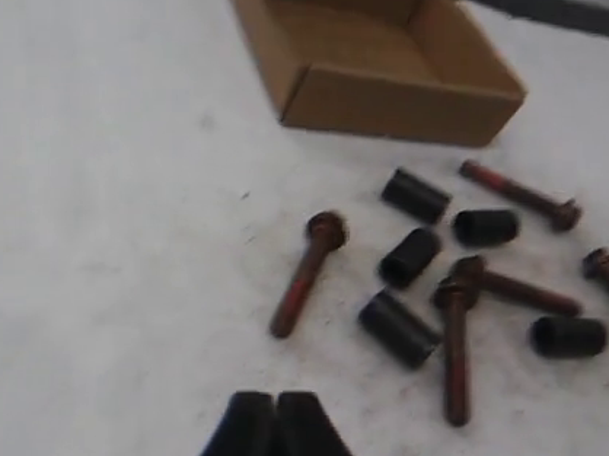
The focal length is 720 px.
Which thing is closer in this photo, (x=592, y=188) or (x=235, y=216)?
(x=235, y=216)

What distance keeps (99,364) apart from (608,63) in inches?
22.94

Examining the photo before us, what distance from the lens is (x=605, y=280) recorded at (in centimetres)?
40.6

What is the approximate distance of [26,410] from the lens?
230 millimetres

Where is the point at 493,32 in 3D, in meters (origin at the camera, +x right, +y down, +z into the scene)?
(0.159, -0.165, 0.629)

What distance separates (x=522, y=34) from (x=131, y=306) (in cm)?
49.6

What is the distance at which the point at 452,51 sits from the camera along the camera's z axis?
1.697ft

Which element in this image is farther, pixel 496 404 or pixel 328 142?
pixel 328 142

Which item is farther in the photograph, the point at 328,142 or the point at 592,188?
the point at 592,188

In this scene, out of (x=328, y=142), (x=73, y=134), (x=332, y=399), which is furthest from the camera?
(x=328, y=142)

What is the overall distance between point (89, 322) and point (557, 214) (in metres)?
0.28

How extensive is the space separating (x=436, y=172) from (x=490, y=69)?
98 millimetres

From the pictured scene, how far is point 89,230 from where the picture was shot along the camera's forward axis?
29.6 cm

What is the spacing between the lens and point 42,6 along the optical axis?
1.311 ft

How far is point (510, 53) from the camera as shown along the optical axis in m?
0.61

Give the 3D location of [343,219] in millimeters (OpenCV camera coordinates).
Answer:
(18, -4, 340)

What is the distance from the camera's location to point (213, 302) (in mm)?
294

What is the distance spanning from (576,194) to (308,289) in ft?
0.81

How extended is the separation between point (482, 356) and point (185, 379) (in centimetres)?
14.4

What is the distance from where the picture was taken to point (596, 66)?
0.66 meters

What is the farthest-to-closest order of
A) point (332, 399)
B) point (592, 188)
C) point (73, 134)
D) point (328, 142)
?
point (592, 188) > point (328, 142) > point (73, 134) > point (332, 399)

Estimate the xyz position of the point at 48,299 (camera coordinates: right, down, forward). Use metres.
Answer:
(-0.095, 0.027, 0.263)

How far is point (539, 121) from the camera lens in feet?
1.76
